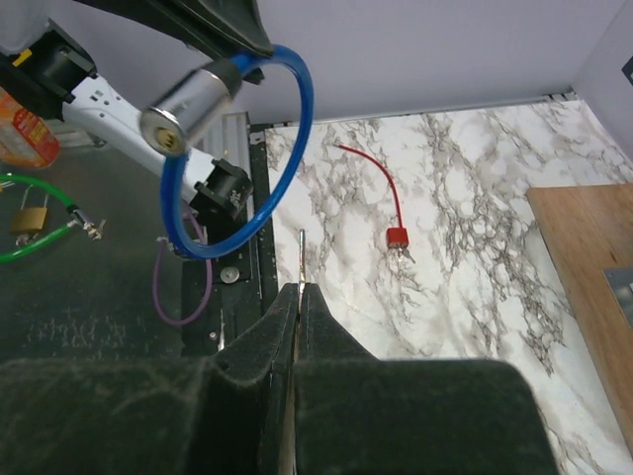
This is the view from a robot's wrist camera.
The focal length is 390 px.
lens-to-point 263,194 distance (centimetres): 72.8
farther object (point 551,191 | point 571,309): point 551,191
point 2,209 range from camera (centimetres): 69.7
estimated 3D distance, point 66,261 to point 1,156 (centimetres): 25.7
spatial distance point 546,138 to point 263,194 (centimetres): 58.8
